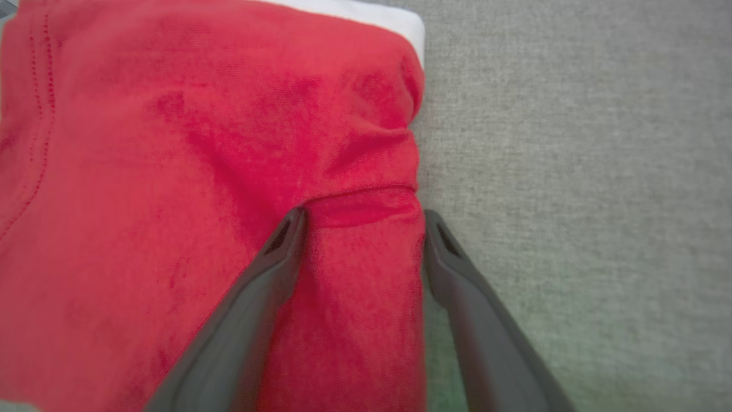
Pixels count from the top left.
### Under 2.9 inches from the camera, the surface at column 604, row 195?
No.

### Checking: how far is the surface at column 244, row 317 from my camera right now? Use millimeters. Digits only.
66

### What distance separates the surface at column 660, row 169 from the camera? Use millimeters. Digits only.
101

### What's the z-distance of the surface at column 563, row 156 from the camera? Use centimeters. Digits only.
10.9

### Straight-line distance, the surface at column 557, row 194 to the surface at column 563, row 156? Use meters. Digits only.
0.016

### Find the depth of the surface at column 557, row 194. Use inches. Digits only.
4.1

